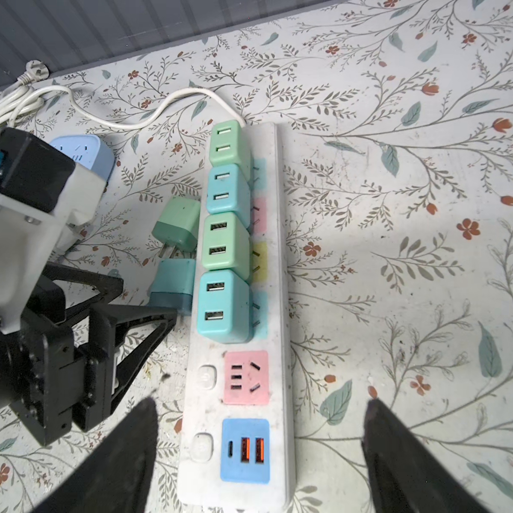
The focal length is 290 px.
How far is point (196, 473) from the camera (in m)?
0.195
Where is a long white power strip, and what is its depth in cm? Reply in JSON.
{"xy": [265, 494], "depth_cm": 18.0}
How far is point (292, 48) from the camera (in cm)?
37.3
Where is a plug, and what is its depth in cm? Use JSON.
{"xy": [228, 189], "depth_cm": 21.8}
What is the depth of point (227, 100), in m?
0.370
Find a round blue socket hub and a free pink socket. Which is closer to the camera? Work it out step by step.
Round blue socket hub: at (86, 148), depth ≈ 35.8 cm
Free pink socket: at (246, 366), depth ≈ 21.2 cm
Depths: 21.2 < 35.8
Closer to the camera: free pink socket
